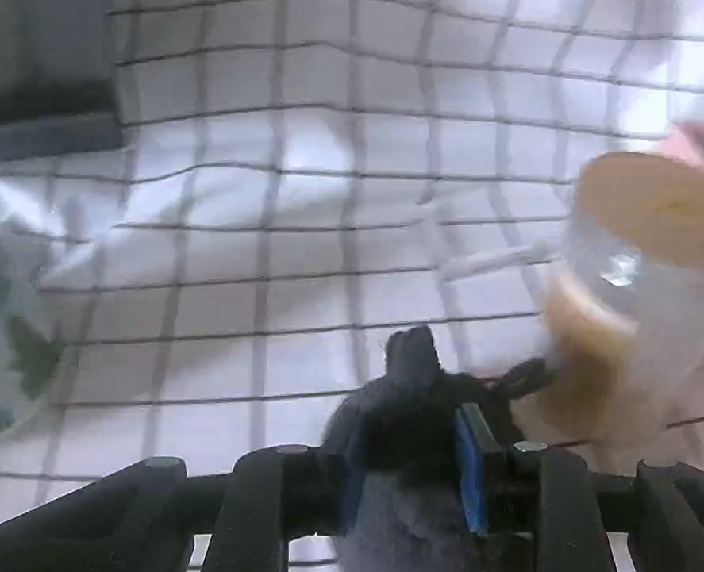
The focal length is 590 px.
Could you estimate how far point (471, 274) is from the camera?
30.9 cm

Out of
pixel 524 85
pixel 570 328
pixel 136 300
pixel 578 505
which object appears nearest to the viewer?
pixel 578 505

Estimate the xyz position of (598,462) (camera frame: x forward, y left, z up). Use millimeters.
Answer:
(223, -100, -73)

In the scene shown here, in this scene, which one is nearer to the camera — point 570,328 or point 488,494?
point 488,494

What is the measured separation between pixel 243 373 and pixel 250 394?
0.042 ft

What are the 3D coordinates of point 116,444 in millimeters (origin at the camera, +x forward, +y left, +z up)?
(236, 102, -67)

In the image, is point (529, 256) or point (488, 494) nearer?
point (488, 494)

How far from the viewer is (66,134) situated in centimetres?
24.2

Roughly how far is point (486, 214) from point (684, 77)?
0.187 m

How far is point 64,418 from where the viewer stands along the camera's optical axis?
24.4 centimetres

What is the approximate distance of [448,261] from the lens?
12.45 inches

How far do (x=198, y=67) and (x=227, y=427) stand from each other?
20.9cm

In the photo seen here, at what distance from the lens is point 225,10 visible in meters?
0.326

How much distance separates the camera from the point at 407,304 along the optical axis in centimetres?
29.4

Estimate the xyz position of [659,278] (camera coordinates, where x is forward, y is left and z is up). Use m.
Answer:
(0.168, -0.095, 0.002)

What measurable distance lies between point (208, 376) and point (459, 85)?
0.228 metres

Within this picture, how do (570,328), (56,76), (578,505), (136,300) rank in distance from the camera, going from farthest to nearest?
(136,300) → (56,76) → (570,328) → (578,505)

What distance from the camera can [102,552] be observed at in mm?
67

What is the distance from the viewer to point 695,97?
0.360m

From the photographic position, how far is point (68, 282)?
30.3 cm

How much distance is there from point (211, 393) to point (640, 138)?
32.8cm

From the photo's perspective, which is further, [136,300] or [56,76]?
[136,300]
